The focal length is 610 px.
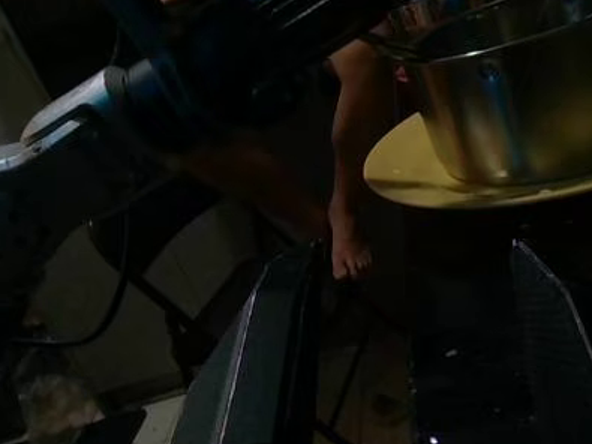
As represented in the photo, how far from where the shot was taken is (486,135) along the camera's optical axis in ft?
0.846

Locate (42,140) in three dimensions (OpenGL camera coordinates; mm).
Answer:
(-118, 39, -299)

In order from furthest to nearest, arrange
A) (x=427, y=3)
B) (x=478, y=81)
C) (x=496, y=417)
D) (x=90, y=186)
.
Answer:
(x=427, y=3) → (x=90, y=186) → (x=478, y=81) → (x=496, y=417)

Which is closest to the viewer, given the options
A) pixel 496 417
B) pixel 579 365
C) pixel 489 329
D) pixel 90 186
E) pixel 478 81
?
pixel 579 365

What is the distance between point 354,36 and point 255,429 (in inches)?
9.64

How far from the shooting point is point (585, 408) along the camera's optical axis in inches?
2.91

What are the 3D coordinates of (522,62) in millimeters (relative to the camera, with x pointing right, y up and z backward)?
(91, 65, -232)

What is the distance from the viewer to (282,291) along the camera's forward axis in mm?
91

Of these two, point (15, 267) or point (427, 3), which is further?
point (427, 3)

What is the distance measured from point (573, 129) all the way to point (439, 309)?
9.7cm

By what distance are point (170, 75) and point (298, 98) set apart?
0.199 feet

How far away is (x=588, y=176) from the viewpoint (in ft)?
0.781

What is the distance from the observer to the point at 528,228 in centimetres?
23.4

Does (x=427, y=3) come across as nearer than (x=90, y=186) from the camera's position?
No

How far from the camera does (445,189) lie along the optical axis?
0.282 metres

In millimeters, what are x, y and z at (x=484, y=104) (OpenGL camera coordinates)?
(81, 51, -250)

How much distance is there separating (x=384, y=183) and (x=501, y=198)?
7.4 centimetres

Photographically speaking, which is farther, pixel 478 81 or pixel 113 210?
pixel 113 210

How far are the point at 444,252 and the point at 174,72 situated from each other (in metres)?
0.140

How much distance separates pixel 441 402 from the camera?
169 millimetres

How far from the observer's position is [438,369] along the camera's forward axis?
18.3 cm

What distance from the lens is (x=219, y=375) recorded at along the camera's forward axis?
79mm

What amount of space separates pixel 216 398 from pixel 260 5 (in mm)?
240
